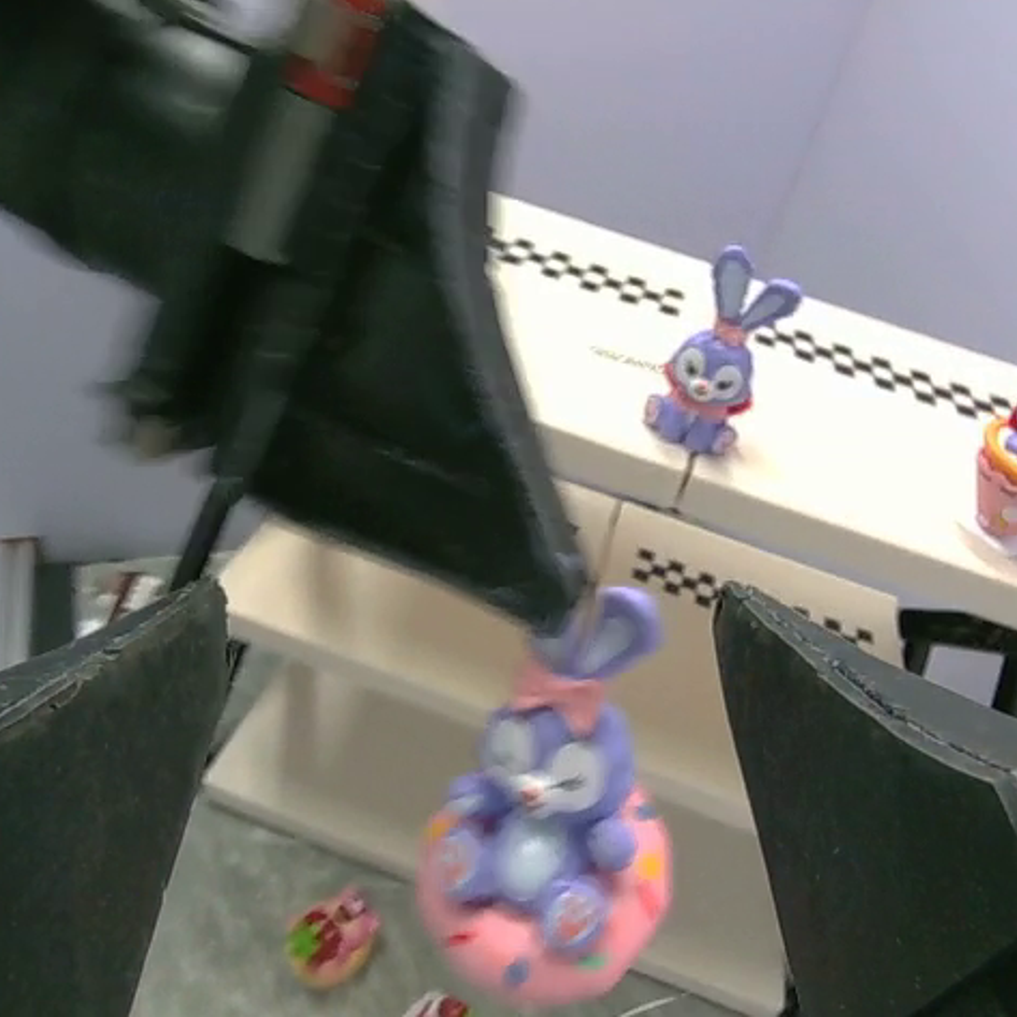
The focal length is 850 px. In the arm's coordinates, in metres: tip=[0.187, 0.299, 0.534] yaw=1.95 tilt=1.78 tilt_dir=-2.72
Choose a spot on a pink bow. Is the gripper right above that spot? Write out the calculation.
Pink bow: at (542, 689)
Spot straight below the gripper: (402, 867)
Gap right in the picture ~ 0.024 m
Gap up in the picture ~ 0.018 m
Picture right, in the arm's axes = (cos(yaw), sin(yaw)) = (cos(1.95), sin(1.95)) = (-0.370, 0.929)
Picture up, in the arm's axes = (-sin(yaw), cos(yaw)) = (-0.929, -0.370)
Move = gap right * picture right + gap up * picture up = 0.024 * (-0.370, 0.929) + 0.018 * (-0.929, -0.370) = (-0.026, 0.016) m
New position = tip + move = (0.187, 0.299) + (-0.026, 0.016) = (0.161, 0.315) m
Length of the move = sqrt((-0.026)**2 + 0.016**2) = 0.031 m
Lined up (within 0.02 m)? 0.031 >= 0.02, so no
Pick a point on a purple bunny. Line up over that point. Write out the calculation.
Purple bunny: at (538, 835)
Spot straight below the gripper: (402, 867)
Gap right in the picture ~ 0.029 m
Gap up in the picture ~ -0.004 m
Picture right, in the arm's axes = (cos(yaw), sin(yaw)) = (cos(1.95), sin(1.95)) = (-0.370, 0.929)
Picture up, in the arm's axes = (-sin(yaw), cos(yaw)) = (-0.929, -0.370)
Move = gap right * picture right + gap up * picture up = 0.029 * (-0.370, 0.929) + (-0.004) * (-0.929, -0.370) = (-0.007, 0.028) m
New position = tip + move = (0.187, 0.299) + (-0.007, 0.028) = (0.180, 0.327) m
Length of the move = sqrt((-0.007)**2 + 0.028**2) = 0.029 m
Lined up before moving (within 0.02 m)? 0.029 >= 0.02, so no
